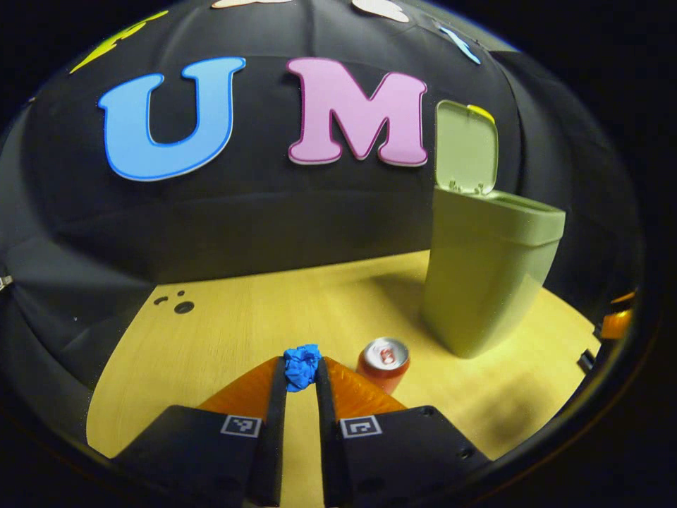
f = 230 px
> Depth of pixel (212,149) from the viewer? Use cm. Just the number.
34.9
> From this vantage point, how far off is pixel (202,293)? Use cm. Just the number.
50.5
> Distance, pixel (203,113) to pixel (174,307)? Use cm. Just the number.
51.3
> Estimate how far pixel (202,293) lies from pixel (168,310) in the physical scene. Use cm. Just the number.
10.8
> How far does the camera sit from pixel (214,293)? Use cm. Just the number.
51.1
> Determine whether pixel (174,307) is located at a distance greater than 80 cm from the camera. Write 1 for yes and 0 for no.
0
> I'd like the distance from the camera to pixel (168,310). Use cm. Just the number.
42.3
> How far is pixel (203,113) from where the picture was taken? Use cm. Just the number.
29.9
